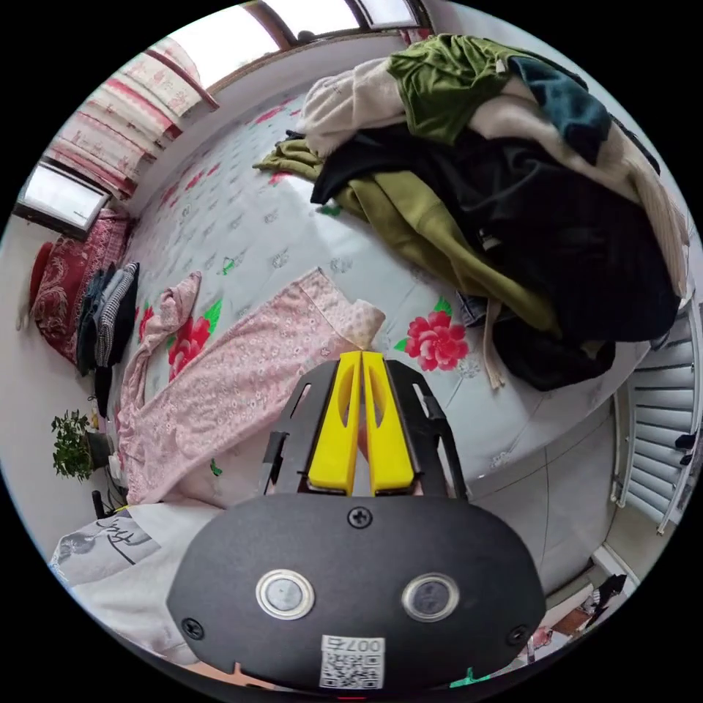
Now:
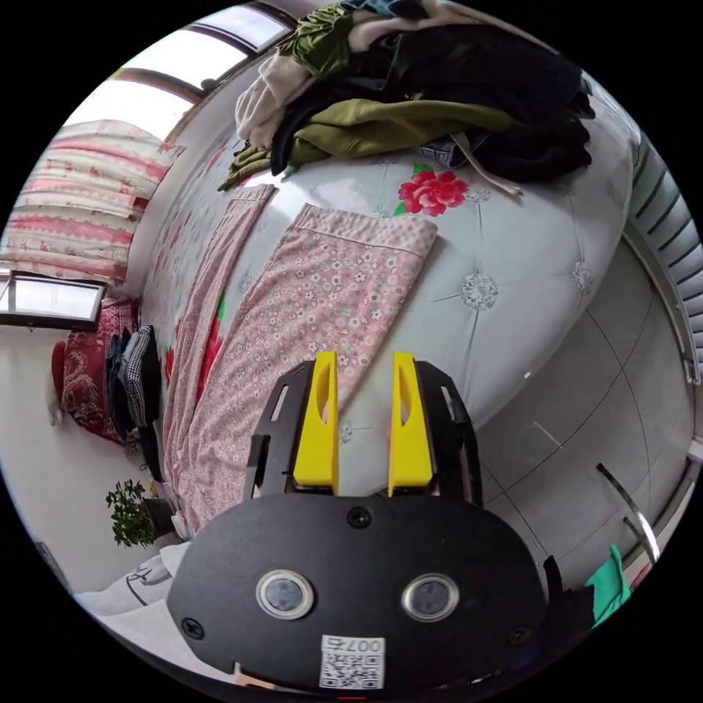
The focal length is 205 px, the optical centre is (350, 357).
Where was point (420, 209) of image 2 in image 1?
[417, 355]
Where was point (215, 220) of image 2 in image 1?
[237, 203]
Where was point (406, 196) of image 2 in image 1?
[413, 333]
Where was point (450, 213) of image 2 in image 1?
[436, 373]
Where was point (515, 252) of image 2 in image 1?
[460, 432]
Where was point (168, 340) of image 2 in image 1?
[151, 297]
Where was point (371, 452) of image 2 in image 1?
hidden
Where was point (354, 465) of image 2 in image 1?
hidden
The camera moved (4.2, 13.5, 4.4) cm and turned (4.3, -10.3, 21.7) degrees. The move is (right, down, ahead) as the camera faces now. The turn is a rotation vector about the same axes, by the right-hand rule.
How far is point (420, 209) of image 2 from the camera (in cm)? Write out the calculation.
Match in image 1: (417, 355)
Lens distortion: too large to triangulate
Depth by eye ≈ 18.0 cm
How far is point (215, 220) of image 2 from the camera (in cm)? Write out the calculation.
Match in image 1: (237, 203)
Lens distortion: too large to triangulate
Depth by eye ≈ 43.7 cm
